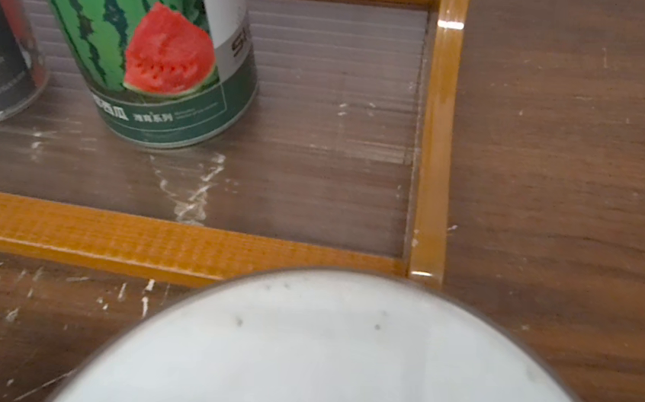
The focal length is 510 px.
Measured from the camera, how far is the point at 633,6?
304mm

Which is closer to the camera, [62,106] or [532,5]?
[62,106]

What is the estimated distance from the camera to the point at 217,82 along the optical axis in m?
0.207

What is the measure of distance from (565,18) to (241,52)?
0.193m

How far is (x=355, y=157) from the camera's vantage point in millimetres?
233

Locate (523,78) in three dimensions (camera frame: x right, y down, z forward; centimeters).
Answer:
(10.2, -5.8, 26.7)

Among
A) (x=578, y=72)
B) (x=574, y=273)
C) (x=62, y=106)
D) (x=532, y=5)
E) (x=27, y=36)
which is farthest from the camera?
(x=532, y=5)

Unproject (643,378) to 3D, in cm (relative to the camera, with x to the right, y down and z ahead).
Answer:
(11.1, 5.8, 18.0)

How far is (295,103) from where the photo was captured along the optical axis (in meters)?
0.252

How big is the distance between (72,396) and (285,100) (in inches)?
7.78

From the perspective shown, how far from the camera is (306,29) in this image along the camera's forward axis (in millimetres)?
284

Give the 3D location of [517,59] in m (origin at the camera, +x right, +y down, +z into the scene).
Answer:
(0.102, -0.069, 0.276)

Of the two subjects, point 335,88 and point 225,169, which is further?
point 335,88

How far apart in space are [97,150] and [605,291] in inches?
8.71

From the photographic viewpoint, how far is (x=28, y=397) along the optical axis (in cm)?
17.2

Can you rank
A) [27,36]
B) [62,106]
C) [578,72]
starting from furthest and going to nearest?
[578,72] → [62,106] → [27,36]

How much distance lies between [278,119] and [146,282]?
0.307ft

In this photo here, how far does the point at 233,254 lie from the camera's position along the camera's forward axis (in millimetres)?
181

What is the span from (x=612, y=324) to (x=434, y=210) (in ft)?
0.268

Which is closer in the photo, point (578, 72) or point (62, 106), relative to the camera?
point (62, 106)

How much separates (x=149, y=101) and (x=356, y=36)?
4.99 inches

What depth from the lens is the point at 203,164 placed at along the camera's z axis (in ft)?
0.749

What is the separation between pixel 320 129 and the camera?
24.3 cm
